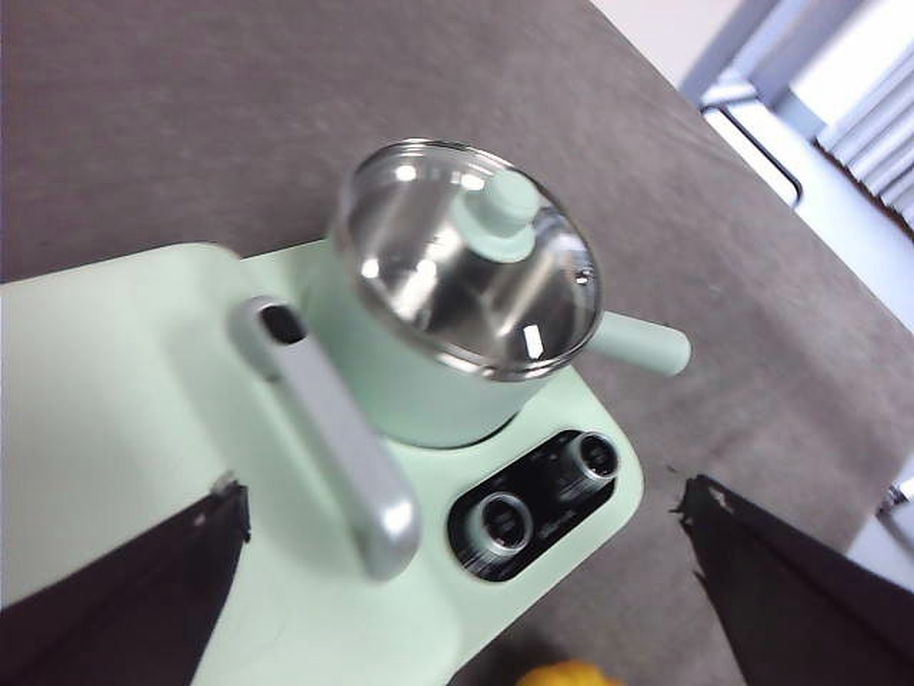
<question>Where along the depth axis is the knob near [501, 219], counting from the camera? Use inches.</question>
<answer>12.8 inches, roughly.</answer>
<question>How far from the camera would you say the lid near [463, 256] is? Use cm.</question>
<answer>I'd say 33.1 centimeters.</answer>
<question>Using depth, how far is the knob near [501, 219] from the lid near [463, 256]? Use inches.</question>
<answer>That's roughly 1.1 inches.</answer>
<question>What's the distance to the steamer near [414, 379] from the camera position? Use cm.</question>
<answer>It's 31.9 centimeters away.</answer>
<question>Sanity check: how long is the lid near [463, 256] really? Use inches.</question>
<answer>6.0 inches, roughly.</answer>
